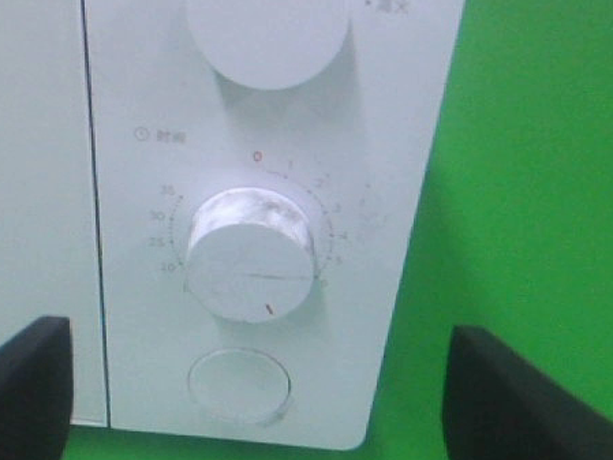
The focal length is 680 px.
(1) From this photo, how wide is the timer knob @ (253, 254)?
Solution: about 3.5 cm
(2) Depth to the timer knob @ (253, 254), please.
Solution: about 18.8 cm
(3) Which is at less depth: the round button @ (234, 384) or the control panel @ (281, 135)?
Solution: the control panel
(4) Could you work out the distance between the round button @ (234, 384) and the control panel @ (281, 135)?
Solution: about 9.9 cm
